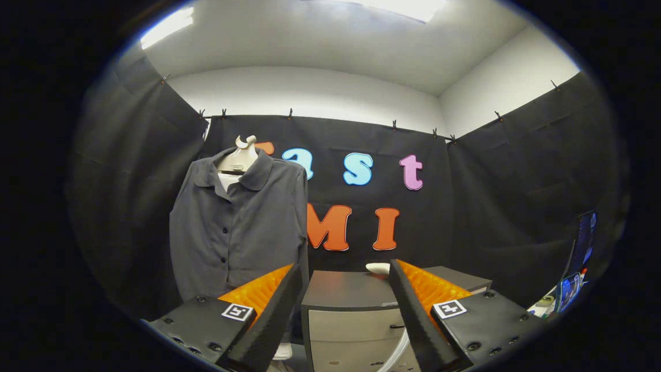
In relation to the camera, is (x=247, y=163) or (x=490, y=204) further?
(x=490, y=204)

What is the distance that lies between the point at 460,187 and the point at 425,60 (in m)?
2.160

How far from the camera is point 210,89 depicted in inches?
85.54

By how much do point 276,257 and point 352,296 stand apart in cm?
25.4

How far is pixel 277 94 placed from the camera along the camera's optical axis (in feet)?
7.379

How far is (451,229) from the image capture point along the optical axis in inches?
51.89

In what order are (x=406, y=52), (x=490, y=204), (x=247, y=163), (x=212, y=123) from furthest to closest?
(x=406, y=52)
(x=212, y=123)
(x=490, y=204)
(x=247, y=163)

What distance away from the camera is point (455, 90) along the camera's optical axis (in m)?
2.039

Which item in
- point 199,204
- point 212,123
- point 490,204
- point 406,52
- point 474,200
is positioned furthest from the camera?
point 406,52

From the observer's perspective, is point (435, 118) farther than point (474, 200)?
Yes

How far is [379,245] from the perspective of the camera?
1.247 meters

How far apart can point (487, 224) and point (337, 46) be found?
298.8 centimetres

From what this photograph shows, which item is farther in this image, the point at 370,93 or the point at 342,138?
the point at 370,93

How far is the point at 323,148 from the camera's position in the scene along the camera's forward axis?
1391mm

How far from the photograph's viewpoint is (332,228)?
123.3 cm

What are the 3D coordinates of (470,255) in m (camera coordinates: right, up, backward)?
(1.103, -0.647, -1.100)

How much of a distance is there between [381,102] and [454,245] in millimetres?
2289

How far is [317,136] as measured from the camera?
1.420 meters

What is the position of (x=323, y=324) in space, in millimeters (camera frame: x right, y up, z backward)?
(-30, -405, -357)

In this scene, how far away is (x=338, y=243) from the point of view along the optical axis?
47.77 inches

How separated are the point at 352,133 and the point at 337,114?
97.0 centimetres

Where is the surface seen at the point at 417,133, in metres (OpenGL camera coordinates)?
(0.792, 0.560, -1.556)

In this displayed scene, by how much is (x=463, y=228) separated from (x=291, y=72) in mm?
3220
